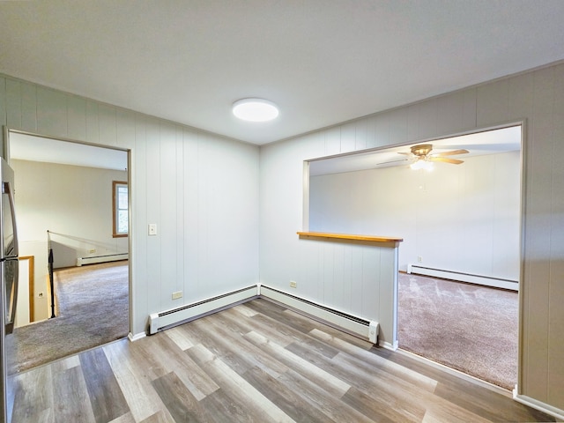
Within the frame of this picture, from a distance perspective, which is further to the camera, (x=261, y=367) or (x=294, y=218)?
(x=294, y=218)

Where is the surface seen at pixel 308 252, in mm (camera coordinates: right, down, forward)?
(350, 533, 3047)

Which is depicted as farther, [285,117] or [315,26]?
[285,117]

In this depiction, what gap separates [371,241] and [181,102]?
2.33 metres

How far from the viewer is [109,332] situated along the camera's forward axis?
2.54 metres

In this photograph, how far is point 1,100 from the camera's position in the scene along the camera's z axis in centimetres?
173

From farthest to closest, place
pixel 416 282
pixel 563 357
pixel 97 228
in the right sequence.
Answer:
1. pixel 97 228
2. pixel 416 282
3. pixel 563 357

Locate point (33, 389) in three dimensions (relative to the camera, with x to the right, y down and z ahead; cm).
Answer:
(-183, 131, 172)

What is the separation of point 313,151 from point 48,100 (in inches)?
99.9

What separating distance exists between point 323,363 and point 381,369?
18.8 inches

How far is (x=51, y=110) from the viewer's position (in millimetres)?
1937

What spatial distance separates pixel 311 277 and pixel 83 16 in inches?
116

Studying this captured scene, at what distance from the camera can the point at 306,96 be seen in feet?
6.72

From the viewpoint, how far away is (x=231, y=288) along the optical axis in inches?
129

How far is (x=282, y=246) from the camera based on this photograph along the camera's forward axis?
3338mm

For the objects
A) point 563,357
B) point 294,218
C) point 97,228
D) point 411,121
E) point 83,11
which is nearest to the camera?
point 83,11

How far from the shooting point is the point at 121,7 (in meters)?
1.16

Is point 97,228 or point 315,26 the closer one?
point 315,26

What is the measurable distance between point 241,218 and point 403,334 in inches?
96.0

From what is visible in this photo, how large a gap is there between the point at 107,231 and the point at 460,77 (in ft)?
24.3

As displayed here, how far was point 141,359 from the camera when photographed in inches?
81.7

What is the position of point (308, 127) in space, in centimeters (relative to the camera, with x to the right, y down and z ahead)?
(32, -101, 281)

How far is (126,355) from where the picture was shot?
2.14m
